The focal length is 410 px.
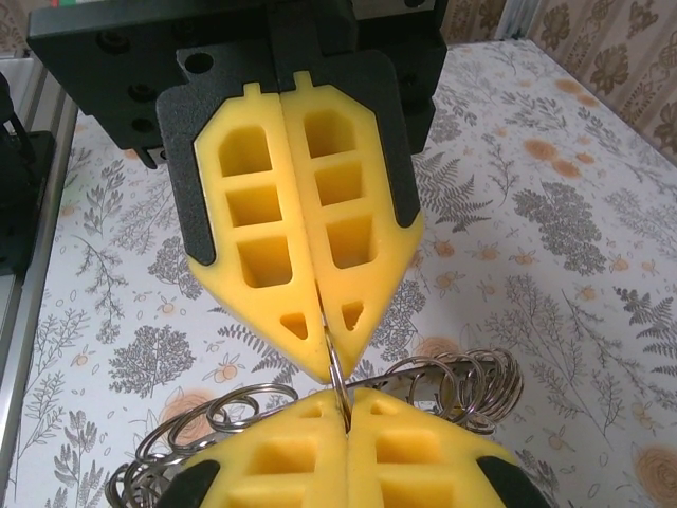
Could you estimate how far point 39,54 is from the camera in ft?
0.298

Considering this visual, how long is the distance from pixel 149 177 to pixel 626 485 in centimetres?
49.9

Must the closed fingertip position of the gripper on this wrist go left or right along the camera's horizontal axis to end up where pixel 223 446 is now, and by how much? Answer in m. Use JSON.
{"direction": "left", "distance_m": 0.021}

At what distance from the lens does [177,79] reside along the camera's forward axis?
10.4cm

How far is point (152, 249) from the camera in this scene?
1.262 ft

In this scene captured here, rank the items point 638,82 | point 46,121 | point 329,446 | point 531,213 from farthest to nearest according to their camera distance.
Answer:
point 638,82, point 46,121, point 531,213, point 329,446

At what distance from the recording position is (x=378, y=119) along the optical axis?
9.1 centimetres

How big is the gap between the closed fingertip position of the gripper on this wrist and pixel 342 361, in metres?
0.014

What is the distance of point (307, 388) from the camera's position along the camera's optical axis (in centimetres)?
31.2

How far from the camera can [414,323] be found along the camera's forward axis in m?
0.352

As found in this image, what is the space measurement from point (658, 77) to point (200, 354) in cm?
66.0

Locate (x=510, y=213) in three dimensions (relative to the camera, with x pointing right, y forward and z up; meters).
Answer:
(0.180, 0.440, 0.043)

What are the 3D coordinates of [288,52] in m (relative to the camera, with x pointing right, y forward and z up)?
(-0.012, 0.091, 0.045)

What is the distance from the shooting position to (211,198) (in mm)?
86

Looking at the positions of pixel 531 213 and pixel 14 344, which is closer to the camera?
pixel 14 344

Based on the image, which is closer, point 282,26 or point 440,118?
point 282,26

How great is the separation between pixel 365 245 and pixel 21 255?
389 millimetres

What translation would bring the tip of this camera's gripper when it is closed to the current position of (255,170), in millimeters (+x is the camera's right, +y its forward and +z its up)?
(-22, 6, 56)

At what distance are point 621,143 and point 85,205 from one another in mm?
643

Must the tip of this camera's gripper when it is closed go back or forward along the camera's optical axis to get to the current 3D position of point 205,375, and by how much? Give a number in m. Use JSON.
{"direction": "forward", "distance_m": 0.221}

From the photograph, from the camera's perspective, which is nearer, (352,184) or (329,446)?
(329,446)

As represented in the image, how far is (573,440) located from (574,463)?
0.015 m

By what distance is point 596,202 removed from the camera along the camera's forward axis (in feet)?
1.505

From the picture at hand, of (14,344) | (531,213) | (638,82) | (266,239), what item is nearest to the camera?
(266,239)

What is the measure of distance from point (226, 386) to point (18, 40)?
0.607m

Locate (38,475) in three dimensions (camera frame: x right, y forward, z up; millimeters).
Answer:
(-197, 266, -145)

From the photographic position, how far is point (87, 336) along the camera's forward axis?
328 millimetres
